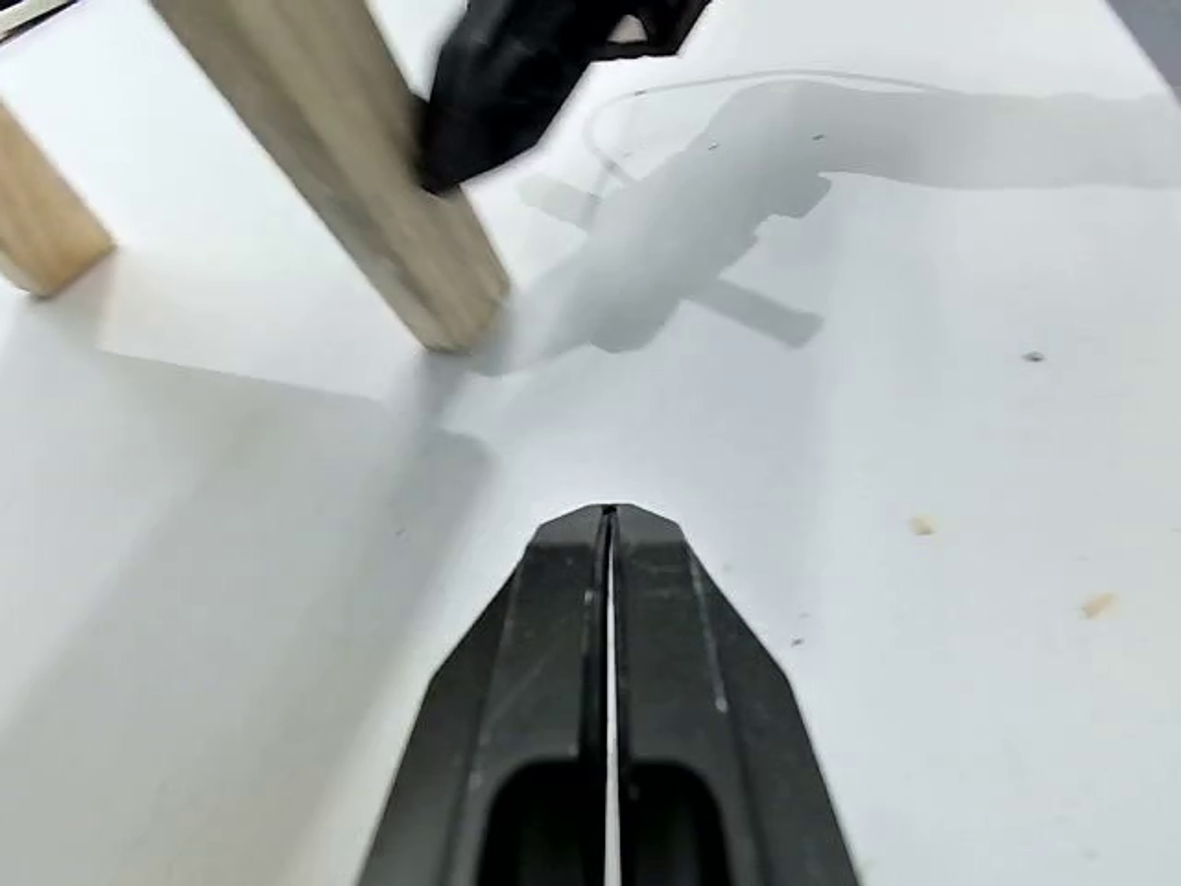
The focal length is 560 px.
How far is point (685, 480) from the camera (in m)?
0.136
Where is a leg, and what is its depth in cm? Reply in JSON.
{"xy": [305, 69], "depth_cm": 11.2}
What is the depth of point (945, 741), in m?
0.098
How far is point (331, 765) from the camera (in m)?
0.106
